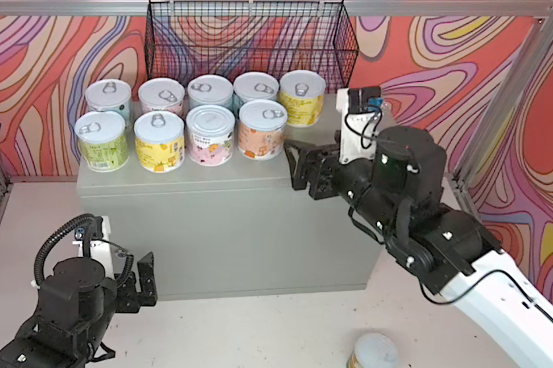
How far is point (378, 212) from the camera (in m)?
0.55
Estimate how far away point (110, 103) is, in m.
0.77
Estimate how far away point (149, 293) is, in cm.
67.9
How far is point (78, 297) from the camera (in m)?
0.53
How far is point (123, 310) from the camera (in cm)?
67.3
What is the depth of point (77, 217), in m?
0.51
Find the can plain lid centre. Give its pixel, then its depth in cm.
(211, 126), 73.7 cm
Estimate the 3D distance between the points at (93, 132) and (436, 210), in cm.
48.3
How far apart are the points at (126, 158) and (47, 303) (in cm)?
30.7
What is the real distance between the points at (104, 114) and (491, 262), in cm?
56.2
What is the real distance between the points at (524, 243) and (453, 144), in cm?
30.8
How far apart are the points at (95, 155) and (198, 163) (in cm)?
16.0
